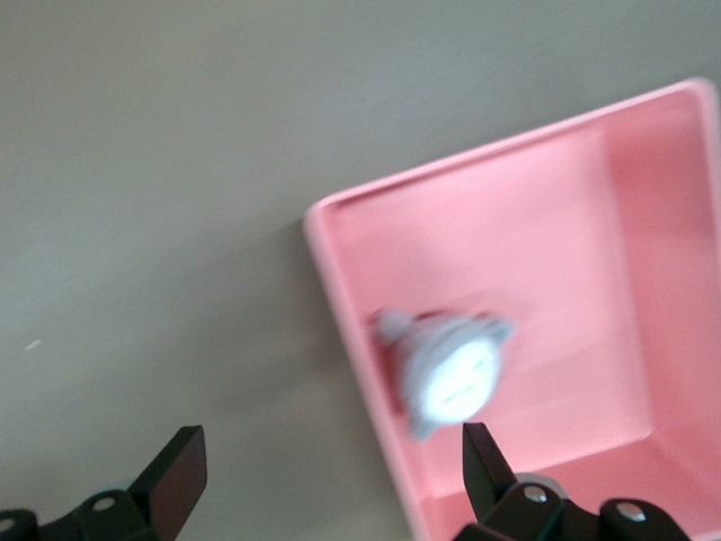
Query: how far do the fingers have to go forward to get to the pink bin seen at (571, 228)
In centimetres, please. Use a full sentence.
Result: For the fingertips to be even with the pink bin, the arm must advance 20.5 cm.
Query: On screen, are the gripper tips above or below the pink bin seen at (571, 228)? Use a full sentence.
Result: The gripper tips appear below the pink bin seen at (571, 228) in the image.
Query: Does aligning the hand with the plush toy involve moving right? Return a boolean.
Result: True
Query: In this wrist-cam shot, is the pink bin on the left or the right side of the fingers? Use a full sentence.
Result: The side of the gripper that the pink bin is on is the right.
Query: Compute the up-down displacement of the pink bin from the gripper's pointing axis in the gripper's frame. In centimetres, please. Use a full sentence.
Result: For the arm to point straight at the pink bin, its up/down shift in the gripper's own frame is 7.3 cm up.
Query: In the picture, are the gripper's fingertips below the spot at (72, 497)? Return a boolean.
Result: False.
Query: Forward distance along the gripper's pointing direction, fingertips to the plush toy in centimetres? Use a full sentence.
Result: The along-axis distance from the fingertips to the plush toy works out to 15.1 cm.
